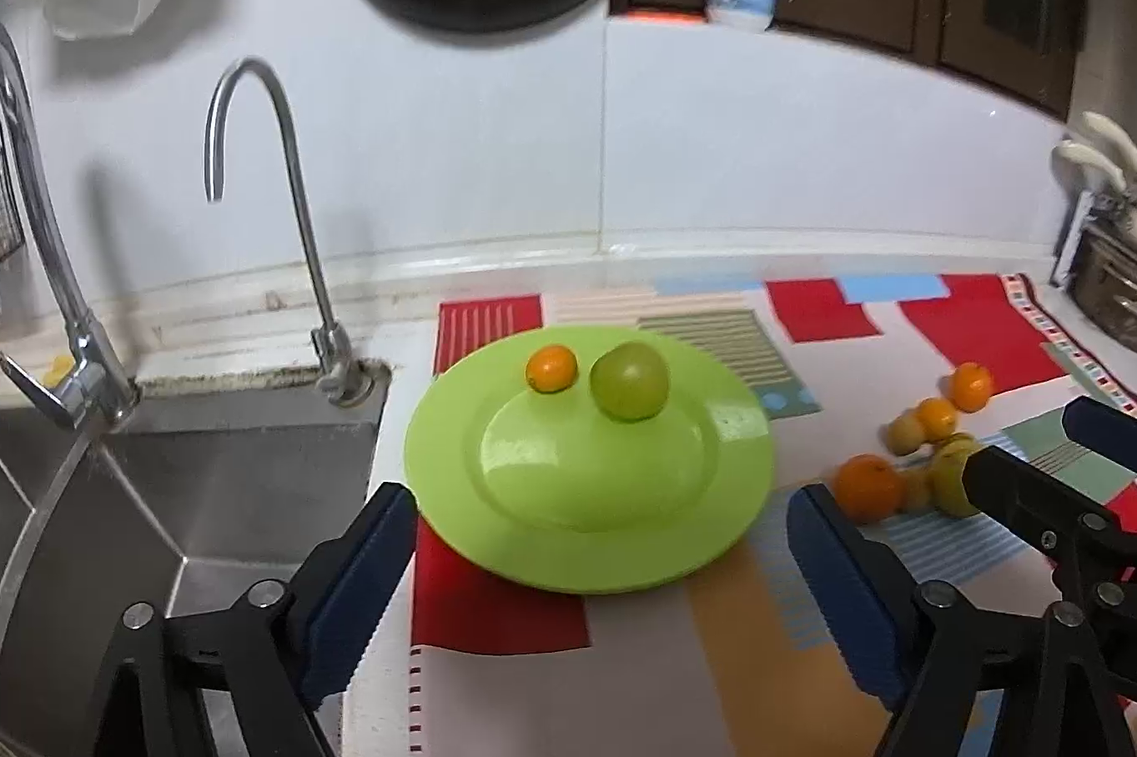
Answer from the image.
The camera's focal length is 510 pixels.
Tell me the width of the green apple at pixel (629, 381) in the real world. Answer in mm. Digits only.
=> 50
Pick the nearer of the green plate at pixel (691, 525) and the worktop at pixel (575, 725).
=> worktop
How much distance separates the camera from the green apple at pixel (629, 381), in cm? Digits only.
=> 30.7
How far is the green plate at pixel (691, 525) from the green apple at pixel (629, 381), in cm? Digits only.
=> 9.6
